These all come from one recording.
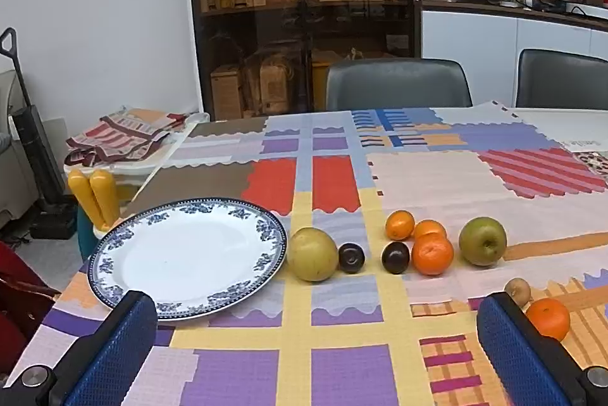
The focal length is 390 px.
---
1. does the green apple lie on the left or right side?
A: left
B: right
B: right
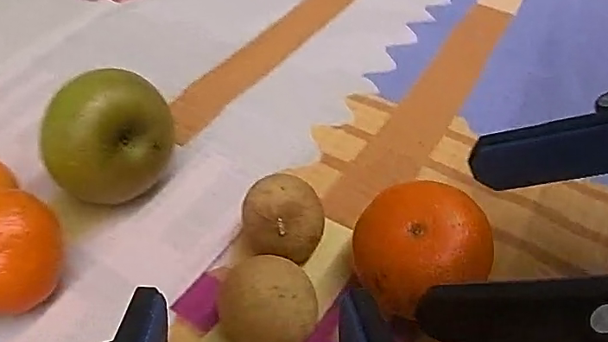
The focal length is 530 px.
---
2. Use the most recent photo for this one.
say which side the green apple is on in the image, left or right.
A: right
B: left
B: left
